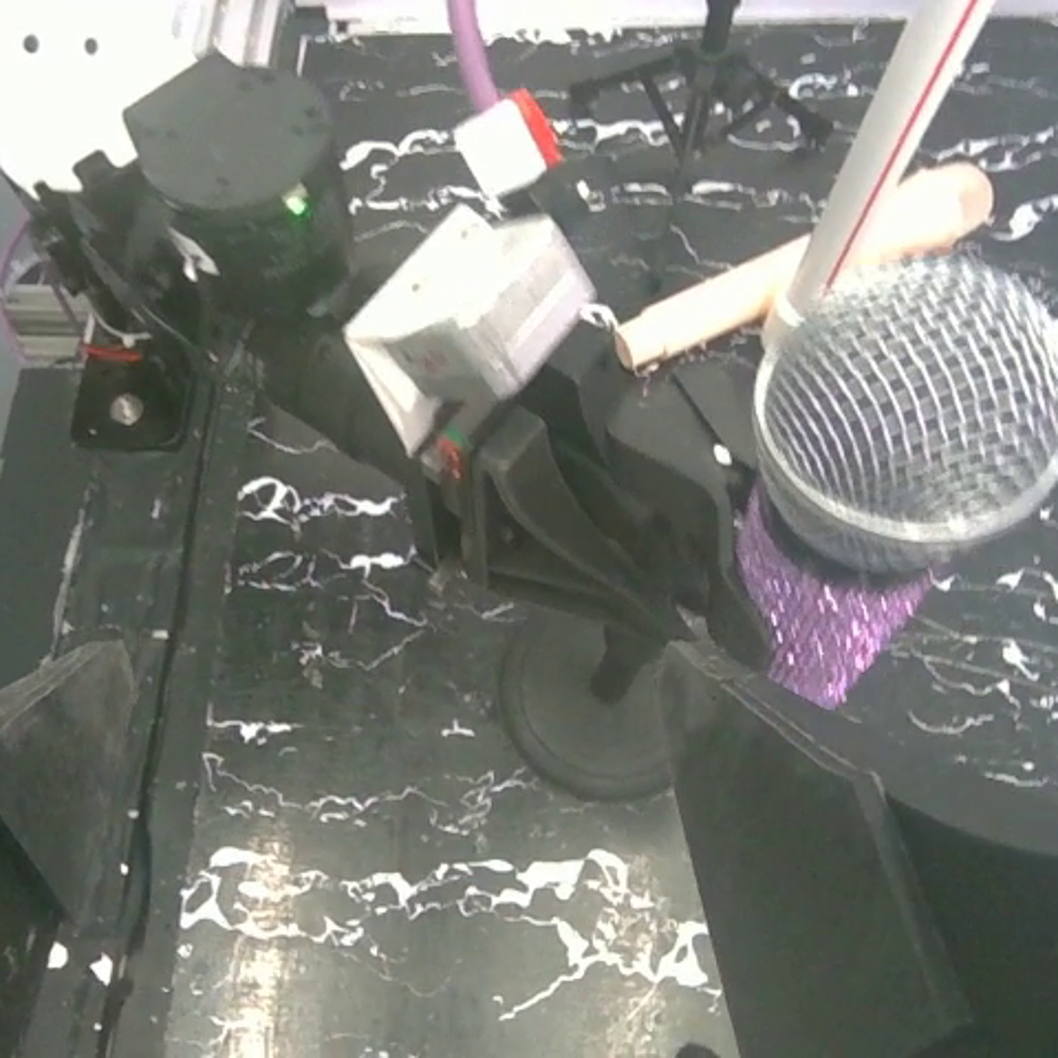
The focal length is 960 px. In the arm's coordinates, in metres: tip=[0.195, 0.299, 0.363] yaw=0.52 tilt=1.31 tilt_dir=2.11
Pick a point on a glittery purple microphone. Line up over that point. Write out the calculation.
Glittery purple microphone: at (913, 391)
Where the gripper would land: (438, 877)
Error right in the picture ≈ 0.089 m
Error up in the picture ≈ 0.043 m
Picture right, in the arm's axes = (cos(yaw), sin(yaw)) = (cos(0.52), sin(0.52)) = (0.868, 0.497)
Picture up, in the arm's axes = (-sin(yaw), cos(yaw)) = (-0.497, 0.868)
Move = error right · picture right + error up · picture up = 0.089 · (0.868, 0.497) + 0.043 · (-0.497, 0.868) = (0.056, 0.082) m
Goal = tip + move = (0.195, 0.299) + (0.056, 0.082) = (0.251, 0.381) m
Length of the move = √(0.056² + 0.082²) = 0.099 m
Lined up before moving (within 0.02 m)? 0.099 ≥ 0.02, so no
